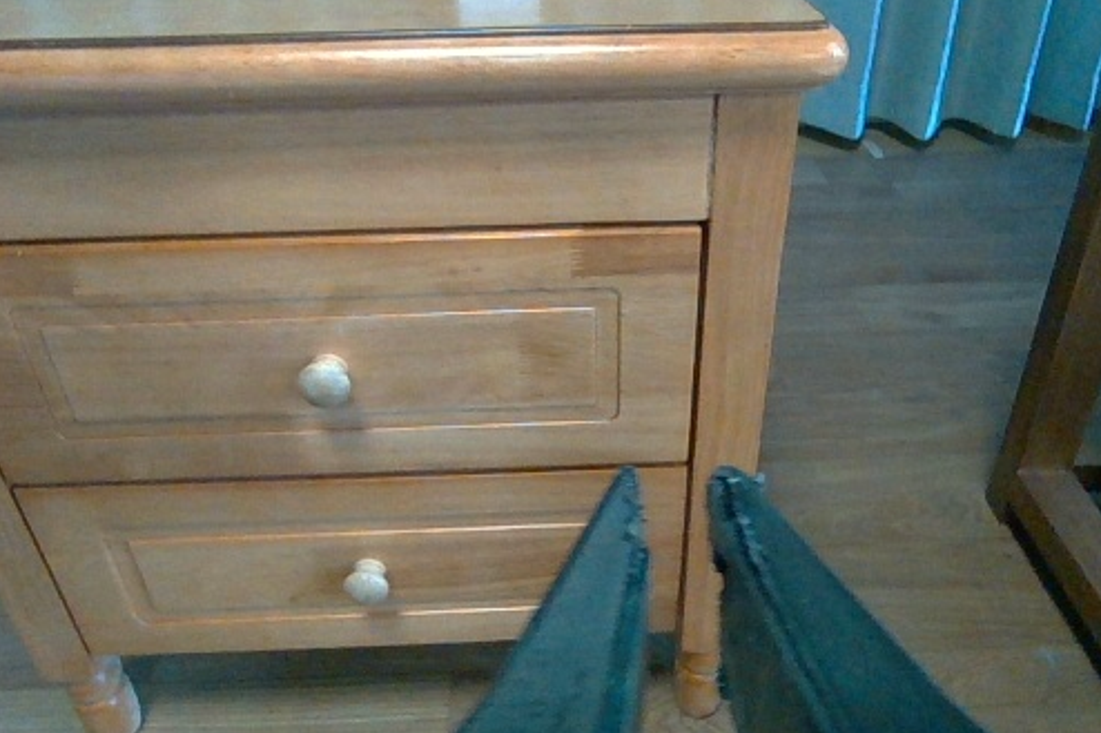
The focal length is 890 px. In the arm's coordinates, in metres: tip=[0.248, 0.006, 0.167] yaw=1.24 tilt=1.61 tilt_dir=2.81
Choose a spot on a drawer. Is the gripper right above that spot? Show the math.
Drawer: at (486, 350)
Where the gripper would land: (654, 488)
Offset right in the image ≈ -0.063 m
Offset up in the image ≈ 0.300 m
Image right, in the arm's axes = (cos(yaw), sin(yaw)) = (cos(1.24), sin(1.24)) = (0.325, 0.946)
Image up, in the arm's axes = (-sin(yaw), cos(yaw)) = (-0.946, 0.325)
Move = offset right × image right + offset up × image up = -0.063 × (0.325, 0.946) + 0.300 × (-0.946, 0.325) = (-0.304, 0.038) m
Target = tip + move = (0.248, 0.006) + (-0.304, 0.038) = (-0.056, 0.044) m
Distance to move = √((-0.304)² + 0.038²) = 0.306 m
Lined up (within 0.02 m)? 0.306 ≥ 0.02, so no
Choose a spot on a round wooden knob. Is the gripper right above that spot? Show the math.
Round wooden knob: at (324, 379)
Where the gripper would land: (654, 488)
Offset right in the image ≈ -0.140 m
Offset up in the image ≈ 0.280 m
Image right, in the arm's axes = (cos(yaw), sin(yaw)) = (cos(1.24), sin(1.24)) = (0.325, 0.946)
Image up, in the arm's axes = (-sin(yaw), cos(yaw)) = (-0.946, 0.325)
Move = offset right × image right + offset up × image up = -0.140 × (0.325, 0.946) + 0.280 × (-0.946, 0.325) = (-0.310, -0.041) m
Target = tip + move = (0.248, 0.006) + (-0.310, -0.041) = (-0.062, -0.035) m
Distance to move = √((-0.310)² + (-0.041)²) = 0.313 m
Lined up (within 0.02 m)? 0.313 ≥ 0.02, so no
